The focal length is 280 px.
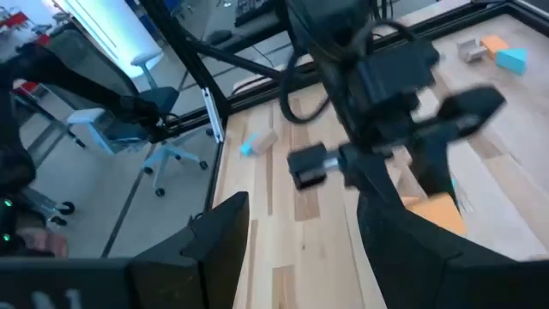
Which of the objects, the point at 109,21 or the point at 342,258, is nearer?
the point at 342,258

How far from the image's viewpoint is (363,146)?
23.3 centimetres

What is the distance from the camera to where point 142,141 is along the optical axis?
6.248 ft

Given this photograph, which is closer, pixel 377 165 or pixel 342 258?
pixel 377 165

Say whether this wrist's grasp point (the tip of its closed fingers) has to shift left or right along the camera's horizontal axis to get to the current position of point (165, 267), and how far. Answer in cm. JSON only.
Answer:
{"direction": "left", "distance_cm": 2.9}

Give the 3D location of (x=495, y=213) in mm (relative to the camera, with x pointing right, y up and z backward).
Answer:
(295, -76, -372)

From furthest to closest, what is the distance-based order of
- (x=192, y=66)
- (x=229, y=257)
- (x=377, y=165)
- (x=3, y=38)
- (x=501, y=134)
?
(x=3, y=38) > (x=192, y=66) > (x=501, y=134) > (x=377, y=165) > (x=229, y=257)

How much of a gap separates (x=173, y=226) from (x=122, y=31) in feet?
11.975

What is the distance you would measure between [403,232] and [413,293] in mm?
15

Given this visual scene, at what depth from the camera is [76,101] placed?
1796mm

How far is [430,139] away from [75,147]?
4.473 meters

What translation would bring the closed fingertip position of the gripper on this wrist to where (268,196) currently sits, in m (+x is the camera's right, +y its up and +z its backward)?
(-0.030, -0.059, -0.449)

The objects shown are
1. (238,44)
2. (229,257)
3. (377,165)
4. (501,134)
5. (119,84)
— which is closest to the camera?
(229,257)

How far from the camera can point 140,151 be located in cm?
285.8

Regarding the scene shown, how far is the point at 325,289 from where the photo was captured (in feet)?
1.298

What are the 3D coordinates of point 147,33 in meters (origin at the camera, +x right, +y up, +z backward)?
(-2.209, 2.096, -4.675)

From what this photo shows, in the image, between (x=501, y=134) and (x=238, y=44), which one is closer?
(x=501, y=134)

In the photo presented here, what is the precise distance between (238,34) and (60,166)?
139.23 inches

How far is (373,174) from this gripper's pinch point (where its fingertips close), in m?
0.131

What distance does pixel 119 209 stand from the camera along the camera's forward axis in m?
2.300

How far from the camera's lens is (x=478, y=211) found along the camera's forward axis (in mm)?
382

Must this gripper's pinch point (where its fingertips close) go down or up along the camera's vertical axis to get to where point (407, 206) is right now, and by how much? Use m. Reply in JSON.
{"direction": "down", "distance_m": 0.022}

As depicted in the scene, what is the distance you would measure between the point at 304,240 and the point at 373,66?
0.334 meters

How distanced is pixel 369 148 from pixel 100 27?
493.4 centimetres

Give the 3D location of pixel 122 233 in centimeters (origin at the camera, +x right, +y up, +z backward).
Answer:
(-117.5, -57.2, -207.7)

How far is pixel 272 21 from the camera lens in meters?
1.051

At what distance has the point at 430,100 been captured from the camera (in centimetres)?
55.0
